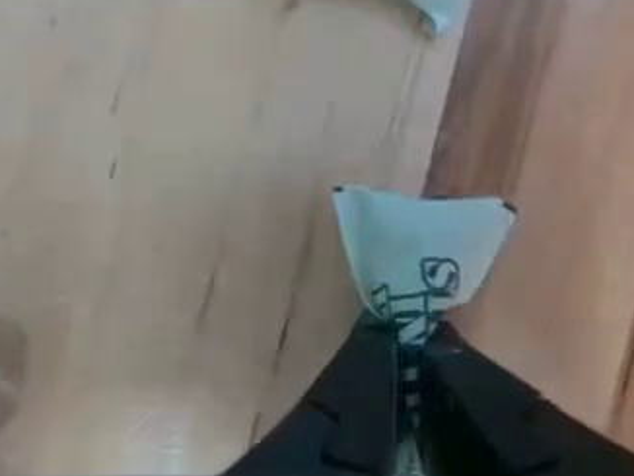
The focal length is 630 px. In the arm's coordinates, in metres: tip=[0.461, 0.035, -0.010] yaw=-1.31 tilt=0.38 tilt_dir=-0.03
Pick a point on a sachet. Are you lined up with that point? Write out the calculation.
Sachet: pixel (405, 315)
Going straight down, the gripper lands at: (403, 343)
Offset right in the image ≈ -0.002 m
Offset up in the image ≈ 0.006 m
Image right, in the arm's axes = (cos(yaw), sin(yaw)) = (cos(-1.31), sin(-1.31)) = (0.258, -0.966)
Image up, in the arm's axes = (-sin(yaw), cos(yaw)) = (0.966, 0.258)
Move = offset right * image right + offset up * image up = -0.002 * (0.258, -0.966) + 0.006 * (0.966, 0.258) = (0.005, 0.003) m
New position = tip + move = (0.461, 0.035) + (0.005, 0.003) = (0.466, 0.038) m
Length of the move = sqrt(0.005^2 + 0.003^2) = 0.006 m
Lined up (within 0.02 m)? 0.006 < 0.02, so yes
